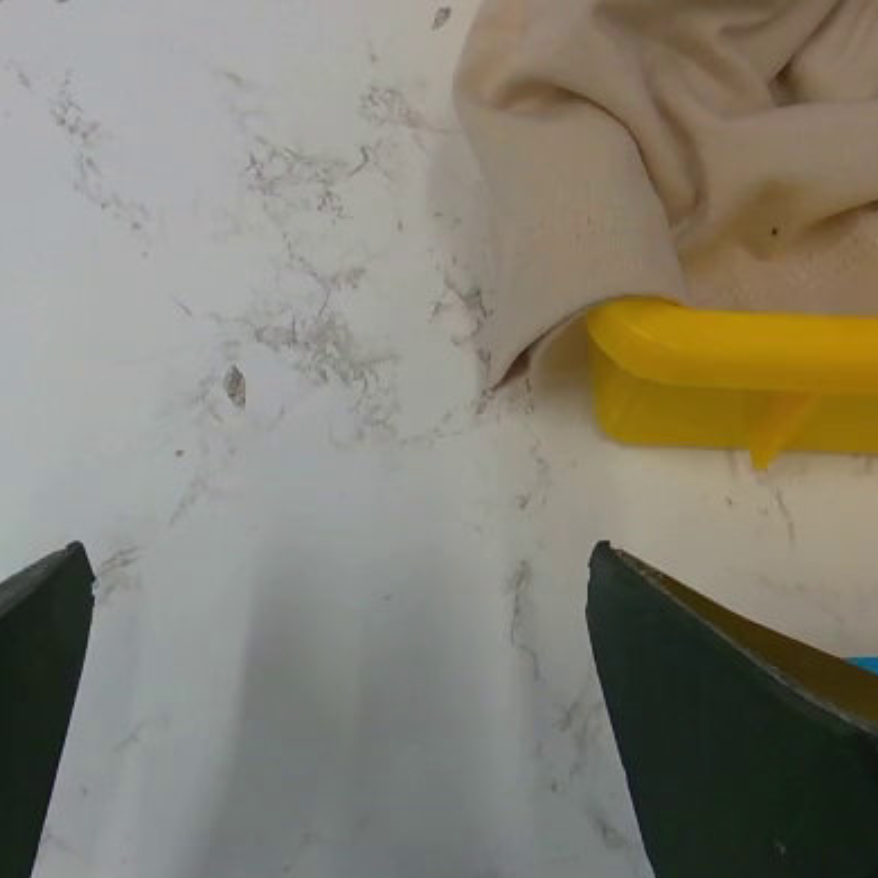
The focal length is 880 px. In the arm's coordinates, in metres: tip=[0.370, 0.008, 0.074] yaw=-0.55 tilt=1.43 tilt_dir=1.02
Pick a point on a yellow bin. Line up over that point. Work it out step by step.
Yellow bin: pixel (766, 383)
Where the gripper would land: (340, 685)
Error right in the picture ≈ 0.086 m
Error up in the picture ≈ 0.043 m
Picture right, in the arm's axes = (cos(yaw), sin(yaw)) = (cos(-0.55), sin(-0.55)) = (0.853, -0.523)
Picture up, in the arm's axes = (-sin(yaw), cos(yaw)) = (0.523, 0.853)
Move = error right * picture right + error up * picture up = 0.086 * (0.853, -0.523) + 0.043 * (0.523, 0.853) = (0.096, -0.008) m
Target = tip + move = (0.370, 0.008) + (0.096, -0.008) = (0.466, 0.000) m
Distance to move = sqrt(0.096^2 + (-0.008)^2) = 0.096 m
Already lined up (within 0.02 m)? 0.096 >= 0.02, so no
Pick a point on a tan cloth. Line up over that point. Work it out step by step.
Tan cloth: pixel (786, 111)
Where the gripper would land: (340, 685)
Error right in the picture ≈ 0.102 m
Error up in the picture ≈ 0.109 m
Picture right, in the arm's axes = (cos(yaw), sin(yaw)) = (cos(-0.55), sin(-0.55)) = (0.853, -0.523)
Picture up, in the arm's axes = (-sin(yaw), cos(yaw)) = (0.523, 0.853)
Move = error right * picture right + error up * picture up = 0.102 * (0.853, -0.523) + 0.109 * (0.523, 0.853) = (0.144, 0.040) m
Target = tip + move = (0.370, 0.008) + (0.144, 0.040) = (0.514, 0.048) m
Distance to move = sqrt(0.144^2 + 0.040^2) = 0.149 m
Already lined up (within 0.02 m)? 0.149 >= 0.02, so no
